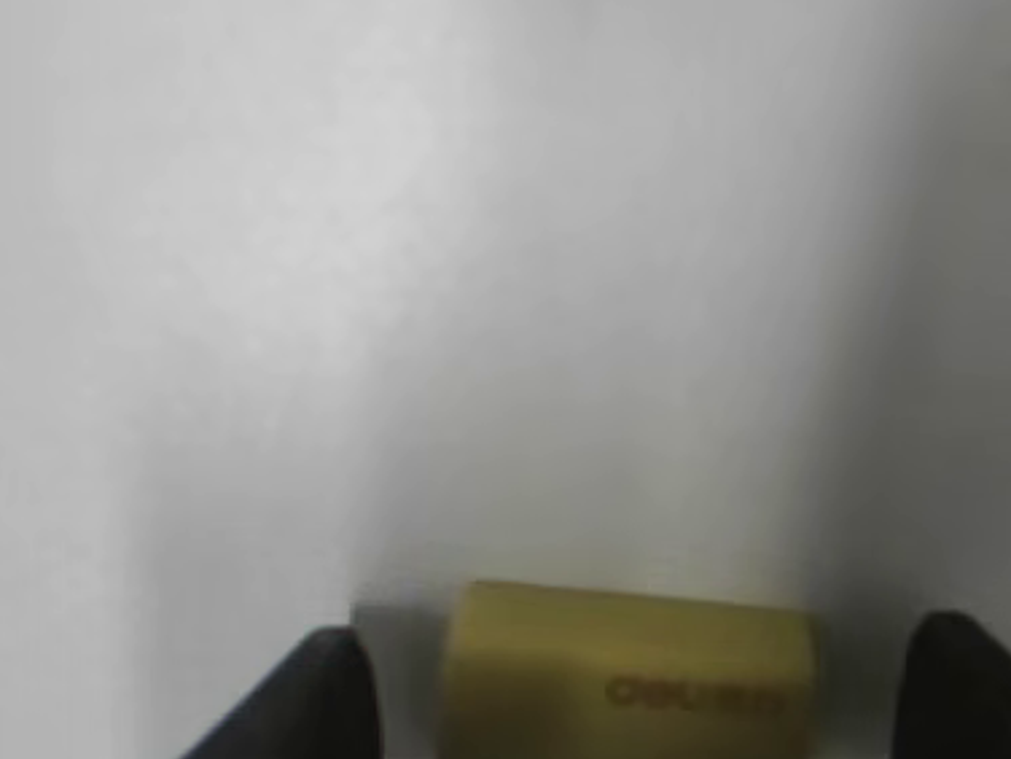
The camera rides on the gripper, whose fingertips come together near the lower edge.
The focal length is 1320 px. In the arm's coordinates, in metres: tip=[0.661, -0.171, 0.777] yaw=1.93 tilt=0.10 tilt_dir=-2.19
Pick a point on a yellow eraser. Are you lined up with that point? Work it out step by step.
Yellow eraser: pixel (627, 725)
Spot straight below the gripper: (641, 721)
Gap right in the image ≈ -0.001 m
Gap up in the image ≈ 0.006 m
Image right, in the arm's axes = (cos(yaw), sin(yaw)) = (cos(1.93), sin(1.93)) = (-0.352, 0.936)
Image up, in the arm's axes = (-sin(yaw), cos(yaw)) = (-0.936, -0.352)
Move = gap right * image right + gap up * image up = -0.001 * (-0.352, 0.936) + 0.006 * (-0.936, -0.352) = (-0.005, -0.003) m
New position = tip + move = (0.661, -0.171) + (-0.005, -0.003) = (0.656, -0.174) m
Distance to move = sqrt((-0.005)^2 + (-0.003)^2) = 0.006 m
Lined up (within 0.02 m)? 0.006 < 0.02, so yes
